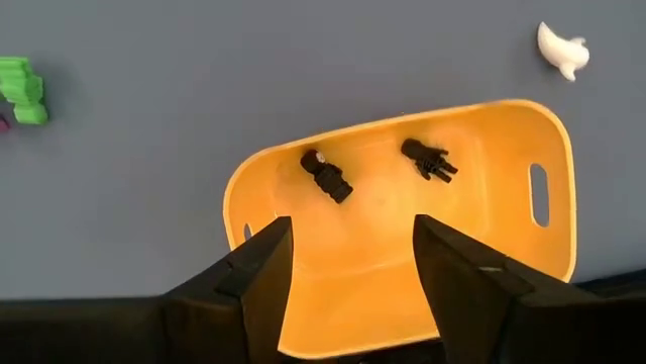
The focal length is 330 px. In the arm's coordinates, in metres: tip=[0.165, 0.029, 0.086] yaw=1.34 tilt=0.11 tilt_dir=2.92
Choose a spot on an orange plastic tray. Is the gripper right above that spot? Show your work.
Orange plastic tray: at (357, 306)
Going straight down, the gripper lands at: (341, 179)
Offset right in the picture ≈ 0.009 m
Offset up in the picture ≈ -0.069 m
Picture right, in the arm's axes = (cos(yaw), sin(yaw)) = (cos(1.34), sin(1.34)) = (0.229, 0.973)
Picture up, in the arm's axes = (-sin(yaw), cos(yaw)) = (-0.973, 0.229)
Move = offset right × picture right + offset up × picture up = 0.009 × (0.229, 0.973) + (-0.069) × (-0.973, 0.229) = (0.069, -0.007) m
Target = tip + move = (0.165, 0.029) + (0.069, -0.007) = (0.234, 0.022) m
Distance to move = √(0.069² + (-0.007)²) = 0.069 m
Lined up (within 0.02 m)? 0.069 ≥ 0.02, so no
